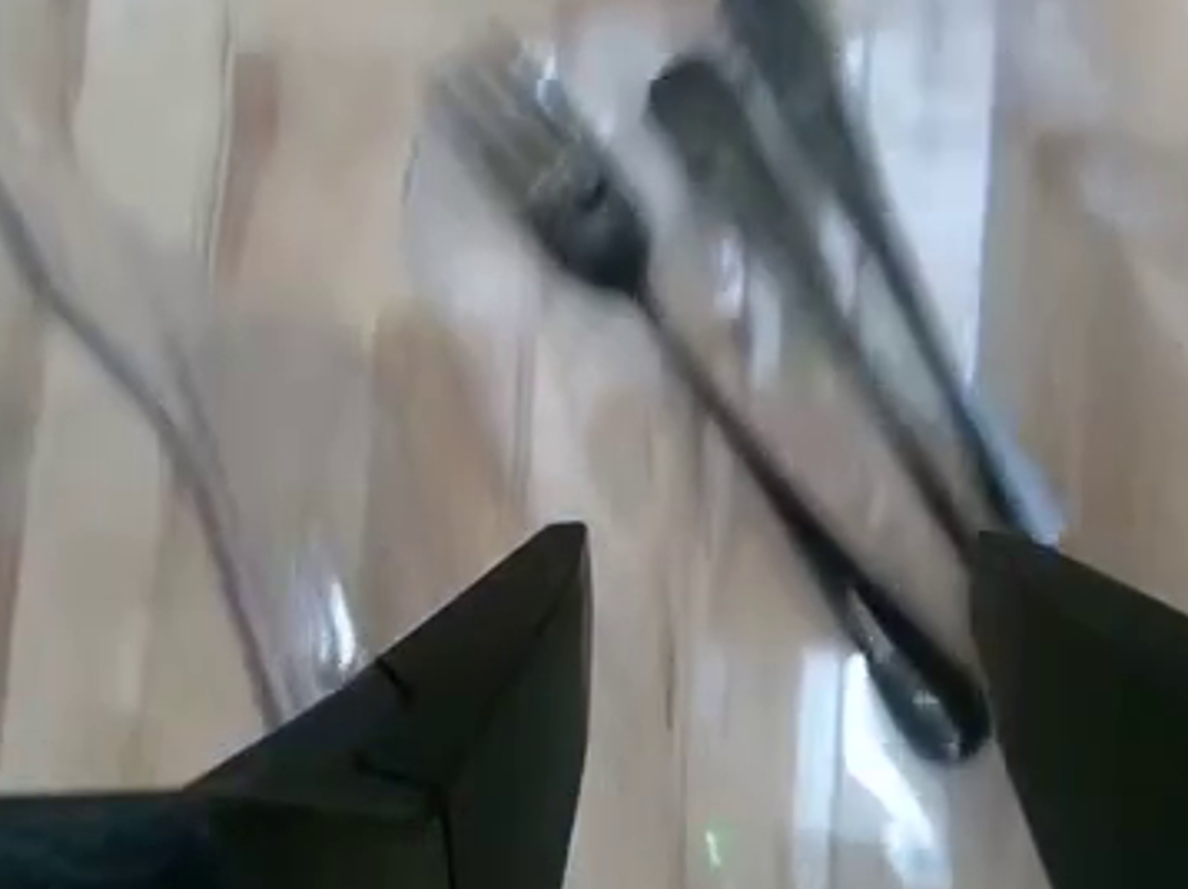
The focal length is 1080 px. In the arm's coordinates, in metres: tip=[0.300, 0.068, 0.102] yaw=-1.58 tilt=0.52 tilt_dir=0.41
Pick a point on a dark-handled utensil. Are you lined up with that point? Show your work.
Dark-handled utensil: pixel (529, 147)
Going straight down, the gripper lands at: (887, 537)
Gap right in the picture ≈ -0.077 m
Gap up in the picture ≈ 0.085 m
Picture right, in the arm's axes = (cos(yaw), sin(yaw)) = (cos(-1.58), sin(-1.58)) = (-0.009, -1.000)
Picture up, in the arm's axes = (-sin(yaw), cos(yaw)) = (1.000, -0.009)
Move = gap right × picture right + gap up × picture up = -0.077 × (-0.009, -1.000) + 0.085 × (1.000, -0.009) = (0.086, 0.076) m
Goal = tip + move = (0.300, 0.068) + (0.086, 0.076) = (0.386, 0.144) m
Distance to move = √(0.086² + 0.076²) = 0.115 m
Lined up (within 0.02 m)? 0.115 ≥ 0.02, so no
